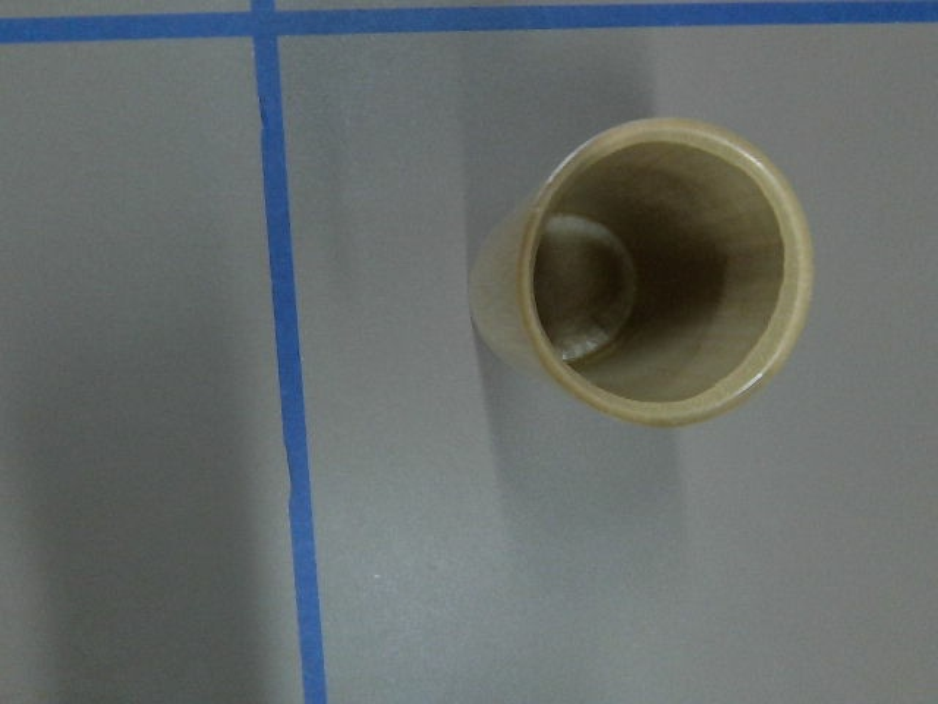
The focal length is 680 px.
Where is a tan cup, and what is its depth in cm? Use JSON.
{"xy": [660, 270], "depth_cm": 28.0}
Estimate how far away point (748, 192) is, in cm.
19.6
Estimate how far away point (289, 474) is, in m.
0.30
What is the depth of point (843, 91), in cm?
31.5
